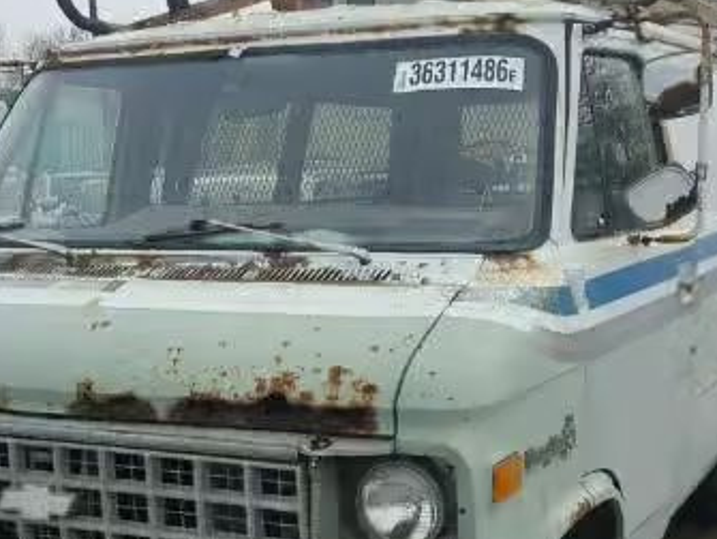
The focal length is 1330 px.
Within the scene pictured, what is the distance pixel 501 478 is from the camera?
10.3 feet

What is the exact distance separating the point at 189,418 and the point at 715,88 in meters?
3.23

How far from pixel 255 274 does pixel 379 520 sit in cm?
92

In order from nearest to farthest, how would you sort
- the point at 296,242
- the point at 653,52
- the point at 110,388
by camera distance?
the point at 110,388
the point at 296,242
the point at 653,52

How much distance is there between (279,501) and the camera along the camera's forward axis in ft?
10.0

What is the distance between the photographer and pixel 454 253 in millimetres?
3751

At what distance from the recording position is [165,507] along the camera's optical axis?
10.5ft

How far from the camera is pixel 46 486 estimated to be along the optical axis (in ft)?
10.7

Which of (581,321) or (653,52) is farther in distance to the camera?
(653,52)

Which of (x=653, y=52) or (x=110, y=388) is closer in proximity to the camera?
(x=110, y=388)

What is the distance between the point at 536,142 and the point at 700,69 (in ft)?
2.94

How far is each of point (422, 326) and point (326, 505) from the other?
0.51 meters

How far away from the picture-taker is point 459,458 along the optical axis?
9.89ft

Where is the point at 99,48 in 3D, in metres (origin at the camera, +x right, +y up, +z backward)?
(-0.91, 0.78, -4.69)

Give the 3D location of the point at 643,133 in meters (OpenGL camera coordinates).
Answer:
(0.96, 0.46, -4.63)

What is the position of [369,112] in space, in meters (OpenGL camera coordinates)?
(0.03, 0.49, -4.18)

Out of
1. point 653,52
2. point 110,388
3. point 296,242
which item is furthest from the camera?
point 653,52

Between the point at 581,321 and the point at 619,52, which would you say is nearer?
the point at 581,321

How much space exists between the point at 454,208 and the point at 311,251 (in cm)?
45

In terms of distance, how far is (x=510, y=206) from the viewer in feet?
12.7

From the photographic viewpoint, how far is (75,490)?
3.26 metres

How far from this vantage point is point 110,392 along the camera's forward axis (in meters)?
3.21

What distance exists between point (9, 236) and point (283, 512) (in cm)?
166
